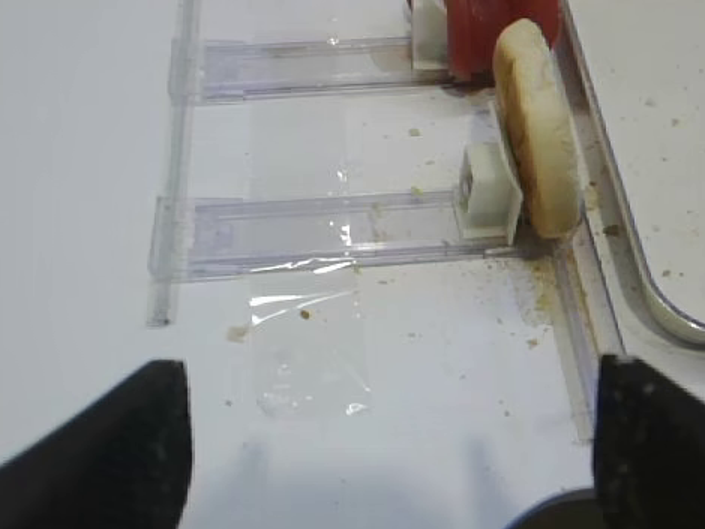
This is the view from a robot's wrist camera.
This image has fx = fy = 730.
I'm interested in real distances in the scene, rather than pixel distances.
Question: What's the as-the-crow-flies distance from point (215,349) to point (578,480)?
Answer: It comes to 0.147 meters.

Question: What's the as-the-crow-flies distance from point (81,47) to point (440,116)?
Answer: It comes to 0.192 meters.

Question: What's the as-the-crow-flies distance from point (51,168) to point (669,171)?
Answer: It comes to 0.287 meters.

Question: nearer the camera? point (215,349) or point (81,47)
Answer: Point (215,349) is nearer.

